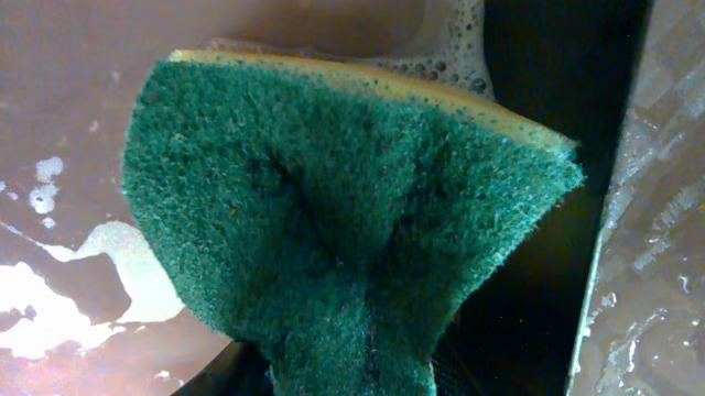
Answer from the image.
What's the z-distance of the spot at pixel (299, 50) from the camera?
0.080 m.
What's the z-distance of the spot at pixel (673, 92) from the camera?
0.094 m.
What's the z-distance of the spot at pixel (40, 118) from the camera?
0.080 m.
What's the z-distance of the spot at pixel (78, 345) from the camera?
0.101 m.
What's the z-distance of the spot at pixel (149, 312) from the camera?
0.099 m.
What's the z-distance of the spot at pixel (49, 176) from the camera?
0.084 m.
